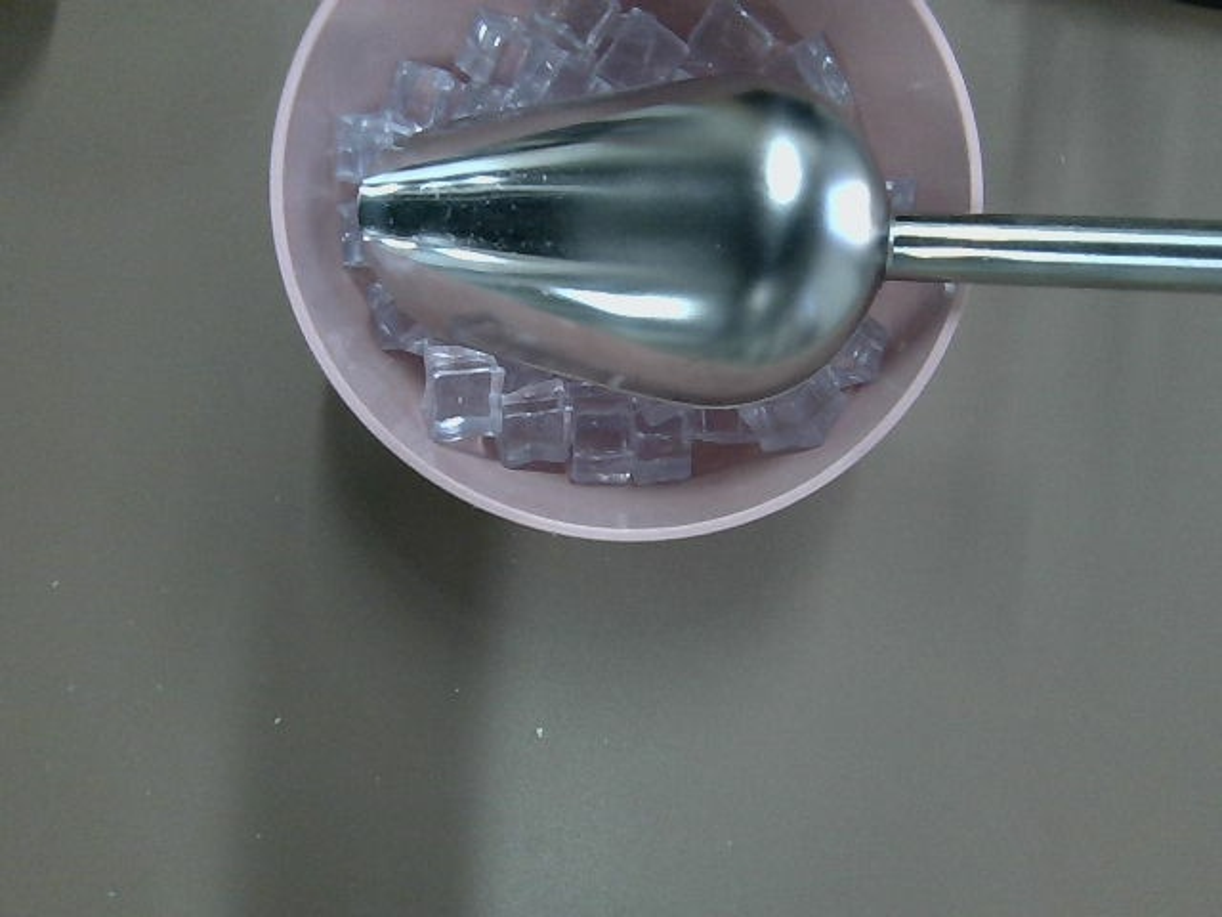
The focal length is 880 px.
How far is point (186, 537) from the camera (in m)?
0.335
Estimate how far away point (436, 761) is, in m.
0.336
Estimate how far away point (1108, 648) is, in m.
0.348
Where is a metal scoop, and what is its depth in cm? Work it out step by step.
Pixel: (684, 239)
Endpoints: (766, 87), (816, 369)
Size in pixels = √((816 - 766)² + (369 - 87)²) = 286 px
Physical size ≈ 7.7 cm
Depth = focal length · physical size / size in pixels = 880 · 7.7 / 286 = 23.7 cm
